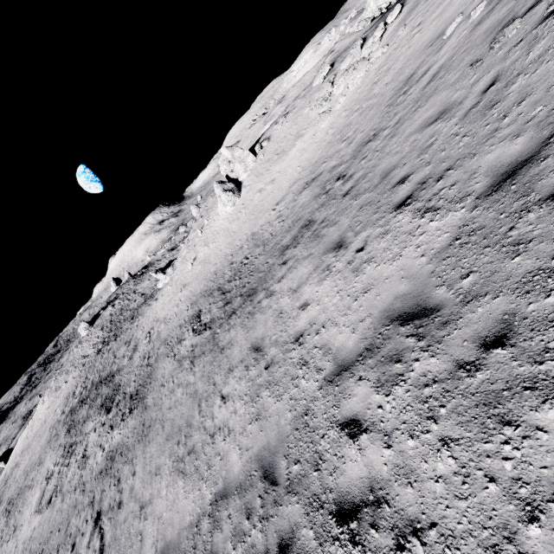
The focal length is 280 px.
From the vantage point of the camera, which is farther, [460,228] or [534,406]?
[460,228]

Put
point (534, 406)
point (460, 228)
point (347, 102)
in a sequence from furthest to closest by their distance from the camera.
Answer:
point (347, 102)
point (460, 228)
point (534, 406)

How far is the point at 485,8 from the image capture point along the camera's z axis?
27.1ft

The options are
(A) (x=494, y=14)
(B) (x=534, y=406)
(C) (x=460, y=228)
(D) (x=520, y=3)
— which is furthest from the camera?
(A) (x=494, y=14)

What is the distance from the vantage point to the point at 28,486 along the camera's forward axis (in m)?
25.5

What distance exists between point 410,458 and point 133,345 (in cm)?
3224

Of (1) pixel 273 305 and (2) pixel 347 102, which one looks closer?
(1) pixel 273 305

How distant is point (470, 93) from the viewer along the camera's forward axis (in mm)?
6328

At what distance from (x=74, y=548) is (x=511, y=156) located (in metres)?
20.0

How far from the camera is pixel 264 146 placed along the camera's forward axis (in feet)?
85.3

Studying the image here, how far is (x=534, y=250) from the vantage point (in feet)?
10.4

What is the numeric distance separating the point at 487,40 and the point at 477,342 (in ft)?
27.1

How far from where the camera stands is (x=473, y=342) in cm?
324

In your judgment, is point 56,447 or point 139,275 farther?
point 139,275

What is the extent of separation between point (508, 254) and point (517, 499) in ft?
8.46

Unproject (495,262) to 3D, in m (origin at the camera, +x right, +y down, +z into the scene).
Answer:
(2.80, -0.18, 3.55)

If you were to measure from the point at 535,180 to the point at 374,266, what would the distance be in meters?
2.91

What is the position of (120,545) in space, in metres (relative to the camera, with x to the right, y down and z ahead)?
(-5.17, 8.90, 9.17)

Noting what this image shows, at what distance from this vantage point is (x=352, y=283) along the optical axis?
6484mm

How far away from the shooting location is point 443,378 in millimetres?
3334

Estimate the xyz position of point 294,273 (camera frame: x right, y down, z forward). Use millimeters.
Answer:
(649, -111, 10133)

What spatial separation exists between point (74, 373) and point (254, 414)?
52.5 meters

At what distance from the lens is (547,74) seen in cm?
454
